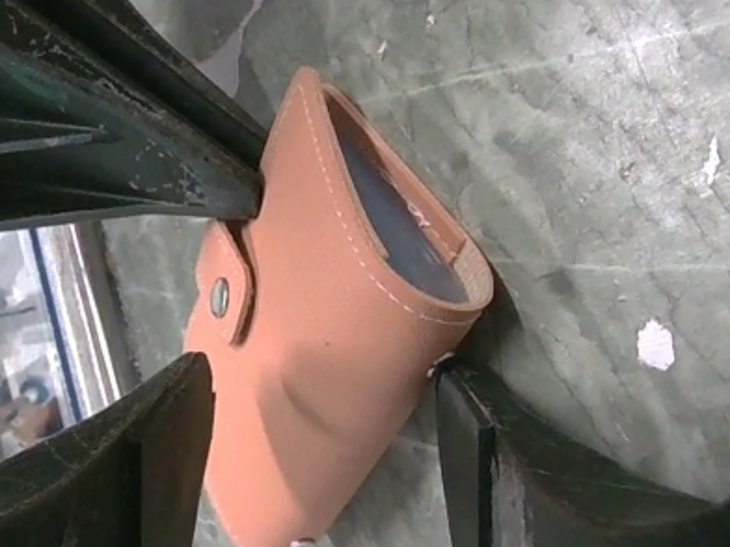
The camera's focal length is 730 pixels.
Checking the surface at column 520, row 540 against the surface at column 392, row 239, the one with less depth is the surface at column 520, row 540.
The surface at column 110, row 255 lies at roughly 31 cm from the camera.
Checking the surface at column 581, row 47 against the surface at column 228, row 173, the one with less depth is the surface at column 581, row 47.
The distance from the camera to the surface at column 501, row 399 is 11 cm.
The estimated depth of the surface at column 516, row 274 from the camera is 14 cm.
